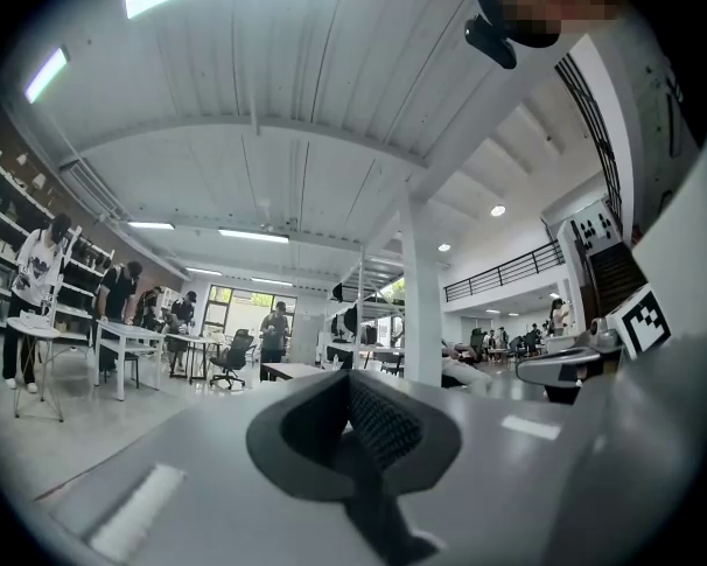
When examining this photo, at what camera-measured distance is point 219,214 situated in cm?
247.7

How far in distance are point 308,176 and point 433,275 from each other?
1.824 meters

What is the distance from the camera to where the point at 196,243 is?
10.935 ft

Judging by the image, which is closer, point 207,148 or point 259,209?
point 207,148

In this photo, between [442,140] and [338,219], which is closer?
[442,140]

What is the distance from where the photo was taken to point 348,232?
3.078 metres

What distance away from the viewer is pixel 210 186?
1.880m

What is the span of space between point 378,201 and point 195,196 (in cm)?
283.8

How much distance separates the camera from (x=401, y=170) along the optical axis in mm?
1801

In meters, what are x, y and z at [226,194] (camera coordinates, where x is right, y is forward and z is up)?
(-1.854, 2.082, 1.320)

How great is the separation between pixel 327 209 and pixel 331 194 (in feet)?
1.069

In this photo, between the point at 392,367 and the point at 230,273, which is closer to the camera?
the point at 392,367

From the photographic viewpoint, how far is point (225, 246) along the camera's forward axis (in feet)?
11.630

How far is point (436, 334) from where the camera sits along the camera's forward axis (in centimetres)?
140.3

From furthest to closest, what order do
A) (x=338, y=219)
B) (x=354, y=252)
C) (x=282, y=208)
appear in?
1. (x=354, y=252)
2. (x=338, y=219)
3. (x=282, y=208)

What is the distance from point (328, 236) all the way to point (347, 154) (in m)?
1.694

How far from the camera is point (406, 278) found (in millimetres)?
1669

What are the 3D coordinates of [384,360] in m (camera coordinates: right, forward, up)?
(0.452, 2.405, -1.115)

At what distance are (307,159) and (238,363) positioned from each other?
11.544ft

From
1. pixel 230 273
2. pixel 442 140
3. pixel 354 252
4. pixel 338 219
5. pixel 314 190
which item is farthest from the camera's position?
pixel 230 273

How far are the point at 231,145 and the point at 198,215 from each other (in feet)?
5.916

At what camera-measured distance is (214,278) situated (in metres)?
4.163

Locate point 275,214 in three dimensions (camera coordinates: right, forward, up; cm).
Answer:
(-124.7, 259.1, 112.0)
